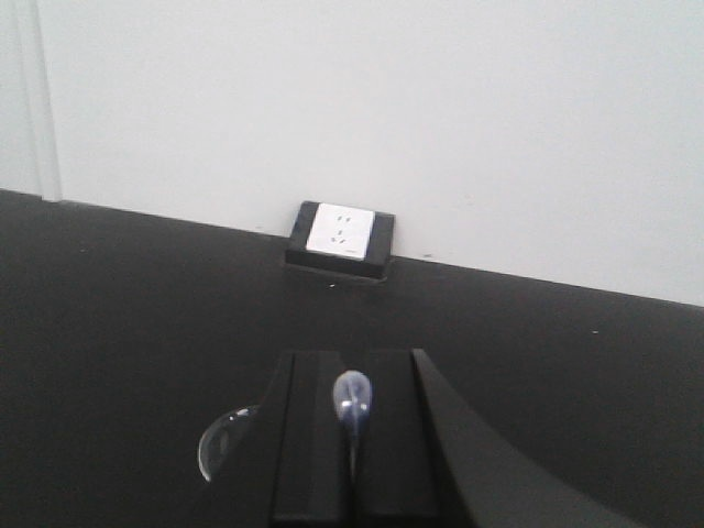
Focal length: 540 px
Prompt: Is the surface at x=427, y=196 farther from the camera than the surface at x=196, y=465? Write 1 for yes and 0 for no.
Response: 1

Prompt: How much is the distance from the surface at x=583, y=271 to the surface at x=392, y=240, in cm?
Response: 27.0

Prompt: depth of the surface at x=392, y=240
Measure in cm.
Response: 79.9

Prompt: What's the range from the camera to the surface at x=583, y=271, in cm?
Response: 75.9

